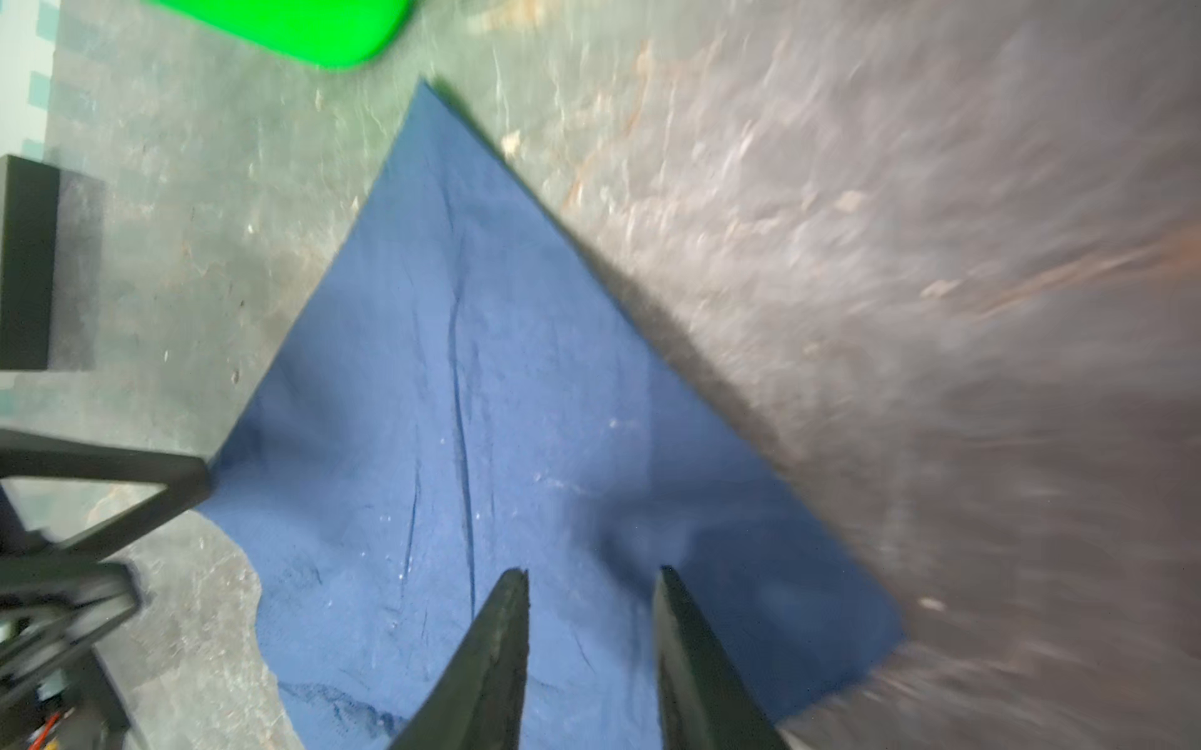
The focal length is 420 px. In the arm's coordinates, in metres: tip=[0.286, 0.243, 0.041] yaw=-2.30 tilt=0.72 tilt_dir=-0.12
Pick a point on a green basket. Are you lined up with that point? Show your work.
Green basket: at (327, 32)
Going straight down, the gripper lands at: (614, 573)
Error right in the picture ≈ -0.093 m
Error up in the picture ≈ 0.160 m
Picture right, in the arm's axes = (cos(yaw), sin(yaw)) = (cos(-2.30), sin(-2.30)) = (-0.666, -0.746)
Picture up, in the arm's axes = (-sin(yaw), cos(yaw)) = (0.746, -0.666)
Move = error right × picture right + error up × picture up = -0.093 × (-0.666, -0.746) + 0.160 × (0.746, -0.666) = (0.181, -0.037) m
New position = tip + move = (0.286, 0.243) + (0.181, -0.037) = (0.467, 0.206) m
Length of the move = √(0.181² + (-0.037)²) = 0.185 m
Lined up (within 0.02 m)? 0.185 ≥ 0.02, so no
